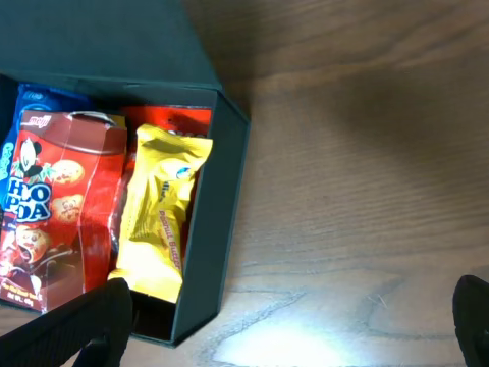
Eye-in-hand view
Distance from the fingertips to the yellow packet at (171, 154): 6.6 in.
